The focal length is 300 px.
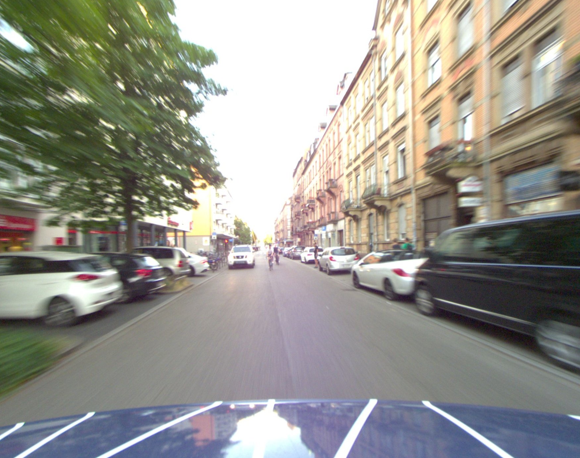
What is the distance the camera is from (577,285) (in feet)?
11.6

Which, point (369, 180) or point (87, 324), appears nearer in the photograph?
point (87, 324)

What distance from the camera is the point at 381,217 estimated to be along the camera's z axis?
835 inches

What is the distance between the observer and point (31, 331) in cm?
568

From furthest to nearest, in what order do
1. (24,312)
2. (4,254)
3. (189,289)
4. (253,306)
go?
(4,254) → (189,289) → (253,306) → (24,312)

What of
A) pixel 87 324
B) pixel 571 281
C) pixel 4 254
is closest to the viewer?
pixel 571 281

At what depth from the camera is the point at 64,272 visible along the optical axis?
5.69 metres

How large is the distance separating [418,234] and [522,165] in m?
6.72

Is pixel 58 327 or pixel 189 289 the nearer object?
pixel 58 327

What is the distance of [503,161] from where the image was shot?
10.9 meters

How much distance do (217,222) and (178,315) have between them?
153 ft

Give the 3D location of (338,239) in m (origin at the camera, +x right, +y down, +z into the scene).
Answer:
(5.11, 1.24, 33.04)

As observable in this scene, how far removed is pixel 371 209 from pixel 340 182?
11.4 m

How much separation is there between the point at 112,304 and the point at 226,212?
59.3 m

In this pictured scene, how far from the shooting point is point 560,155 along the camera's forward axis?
8.93 meters

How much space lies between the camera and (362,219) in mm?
25126

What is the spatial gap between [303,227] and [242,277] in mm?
38423

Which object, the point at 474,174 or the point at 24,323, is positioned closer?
the point at 24,323

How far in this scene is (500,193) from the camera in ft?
36.4

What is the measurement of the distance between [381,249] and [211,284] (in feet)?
41.7

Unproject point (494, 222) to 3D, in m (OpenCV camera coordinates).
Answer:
(7.23, -0.21, 11.22)

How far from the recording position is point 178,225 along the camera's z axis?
27.9 meters

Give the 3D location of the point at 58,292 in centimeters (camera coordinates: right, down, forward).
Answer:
(-450, 123, 548)
